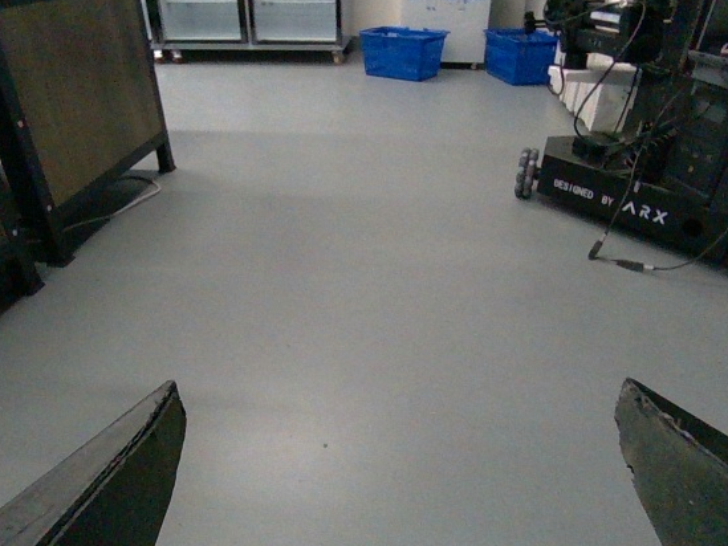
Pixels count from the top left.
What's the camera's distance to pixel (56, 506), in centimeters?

Approximately 6.6 cm.

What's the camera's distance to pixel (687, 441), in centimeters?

Approximately 8.1 cm.

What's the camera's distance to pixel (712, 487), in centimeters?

Approximately 7.7 cm.

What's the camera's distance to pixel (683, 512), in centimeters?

Approximately 8.2 cm.

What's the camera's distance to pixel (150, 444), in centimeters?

Approximately 8.3 cm.

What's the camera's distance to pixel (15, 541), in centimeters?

Approximately 6.1 cm.

